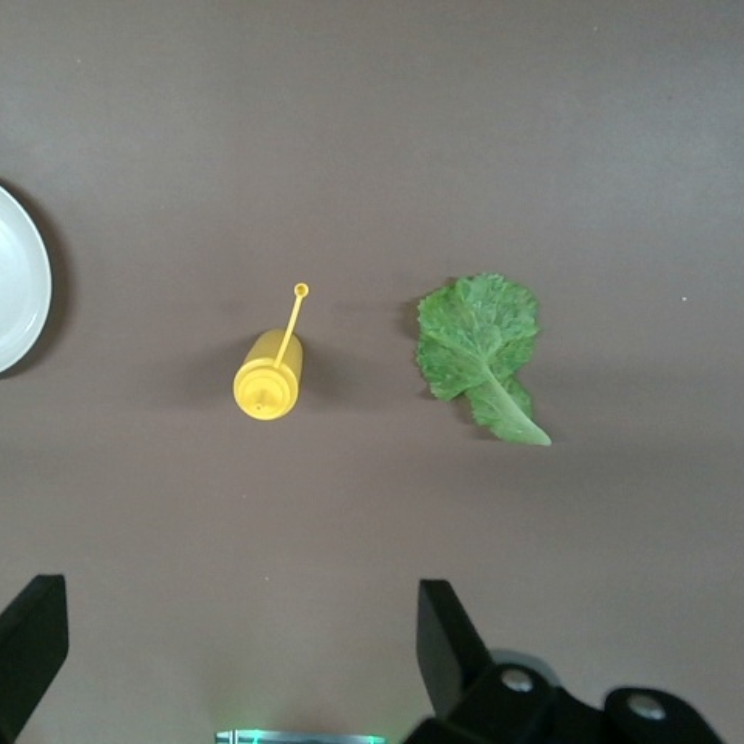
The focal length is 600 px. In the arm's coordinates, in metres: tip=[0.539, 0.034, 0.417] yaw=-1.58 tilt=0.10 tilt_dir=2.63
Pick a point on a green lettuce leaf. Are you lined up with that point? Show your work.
Green lettuce leaf: at (478, 324)
Going straight down, the gripper lands at: (287, 380)
Offset right in the image: about 0.167 m
Offset up in the image: about 0.025 m
Image right, in the arm's axes = (cos(yaw), sin(yaw)) = (cos(-1.58), sin(-1.58)) = (-0.009, -1.000)
Image up, in the arm's axes = (-sin(yaw), cos(yaw)) = (1.000, -0.009)
Move = offset right * image right + offset up * image up = 0.167 * (-0.009, -1.000) + 0.025 * (1.000, -0.009) = (0.023, -0.167) m
Goal = tip + move = (0.539, 0.034) + (0.023, -0.167) = (0.562, -0.133) m
Length of the move = sqrt(0.023^2 + (-0.167)^2) = 0.169 m
Lined up (within 0.02 m)? 0.169 >= 0.02, so no
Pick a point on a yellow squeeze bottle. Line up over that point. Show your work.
Yellow squeeze bottle: at (268, 378)
Going straight down, the gripper lands at: (287, 380)
Offset right in the image: about -0.013 m
Offset up in the image: about 0.002 m
Image right, in the arm's axes = (cos(yaw), sin(yaw)) = (cos(-1.58), sin(-1.58)) = (-0.009, -1.000)
Image up, in the arm's axes = (-sin(yaw), cos(yaw)) = (1.000, -0.009)
Move = offset right * image right + offset up * image up = -0.013 * (-0.009, -1.000) + 0.002 * (1.000, -0.009) = (0.002, 0.013) m
Goal = tip + move = (0.539, 0.034) + (0.002, 0.013) = (0.541, 0.047) m
Length of the move = sqrt(0.002^2 + 0.013^2) = 0.013 m
Already lined up (within 0.02 m)? 0.013 < 0.02, so yes
